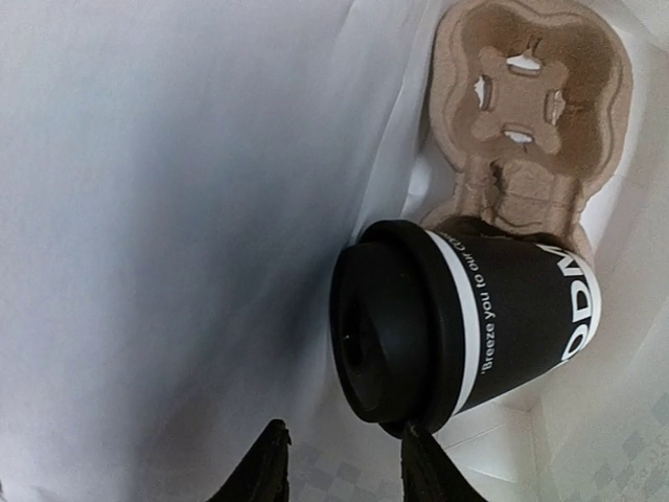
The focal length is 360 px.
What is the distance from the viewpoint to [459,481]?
6.0 cm
